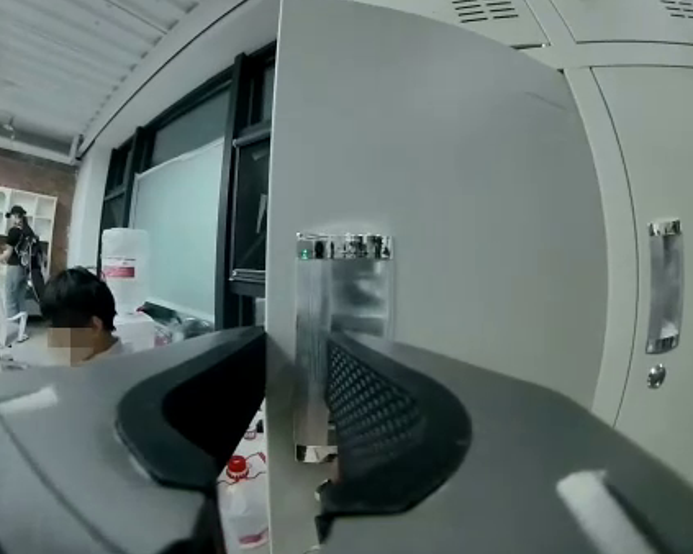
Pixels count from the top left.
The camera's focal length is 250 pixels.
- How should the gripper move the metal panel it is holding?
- Swing it gently on its hinge.
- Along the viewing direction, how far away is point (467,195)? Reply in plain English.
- About 11.8 centimetres.
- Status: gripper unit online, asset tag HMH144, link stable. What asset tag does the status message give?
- The asset tag is HMH144.
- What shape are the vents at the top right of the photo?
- They are narrow slots set in rows.
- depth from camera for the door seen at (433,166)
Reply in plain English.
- Its depth is about 11.1 centimetres.
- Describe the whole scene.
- A gripper is closed around the edge of an open grey locker door, with more lockers to the right. On the left are a dark-haired person, a large water bottle and dark-framed windows. Another person in a cap stands further back, near white shelves and a brick wall.
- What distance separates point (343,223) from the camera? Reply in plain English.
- About 10.5 centimetres from the camera.
